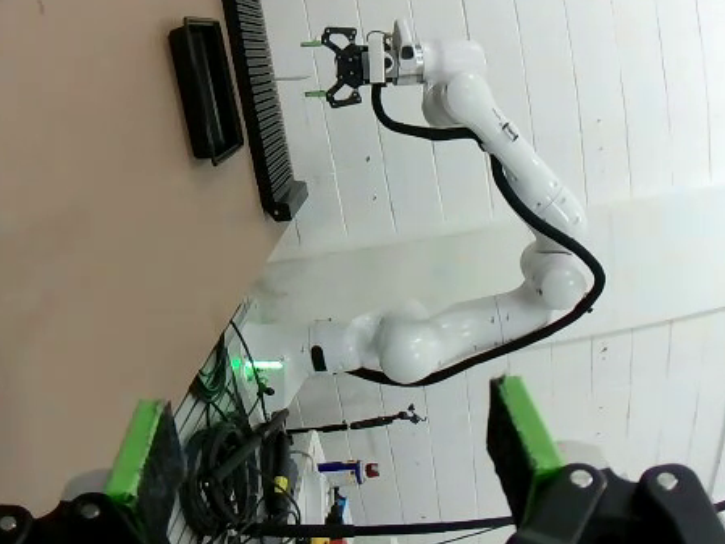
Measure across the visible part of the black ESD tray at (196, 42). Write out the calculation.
True size: about 19.0 cm
Edges: (192, 19), (220, 161)
Size in the image = sqrt((220 - 192)^2 + (161 - 19)^2) = 145 px
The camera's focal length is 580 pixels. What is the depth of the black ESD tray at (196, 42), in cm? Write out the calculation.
Depth = focal length * true size / size in the image = 580 * 19.0 / 145 = 76.0 cm
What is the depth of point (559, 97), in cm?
197.1
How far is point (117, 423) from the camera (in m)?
0.448
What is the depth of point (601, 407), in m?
2.319
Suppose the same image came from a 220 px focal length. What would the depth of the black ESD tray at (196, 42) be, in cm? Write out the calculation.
Depth = focal length * true size / size in the image = 220 * 19.0 / 145 = 28.8 cm
